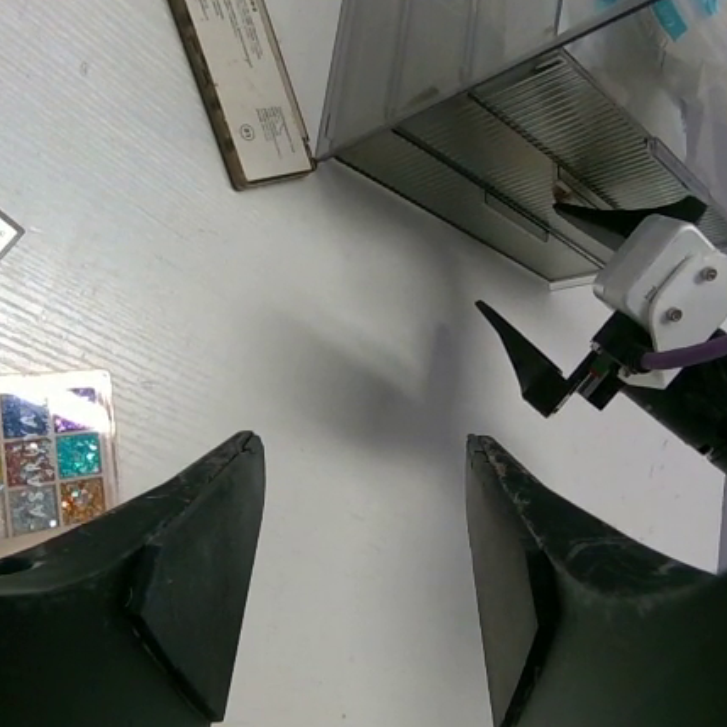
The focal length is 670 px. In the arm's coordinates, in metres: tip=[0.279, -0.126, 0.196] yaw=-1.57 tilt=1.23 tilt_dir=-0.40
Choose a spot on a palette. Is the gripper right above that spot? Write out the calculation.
Palette: at (17, 468)
Going straight down, the gripper lands at: (56, 464)
Error right in the image ≈ -0.014 m
Error up in the image ≈ -0.002 m
Image right, in the arm's axes = (cos(yaw), sin(yaw)) = (cos(-1.57), sin(-1.57)) = (0.001, -1.000)
Image up, in the arm's axes = (-sin(yaw), cos(yaw)) = (1.000, 0.001)
Move = error right × image right + error up × image up = -0.014 × (0.001, -1.000) + (-0.002) × (1.000, 0.001) = (-0.002, 0.014) m
Goal = tip + move = (0.279, -0.126) + (-0.002, 0.014) = (0.277, -0.112) m
Length of the move = √((-0.002)² + 0.014²) = 0.014 m
Lined up (within 0.02 m)? 0.014 < 0.02, so yes
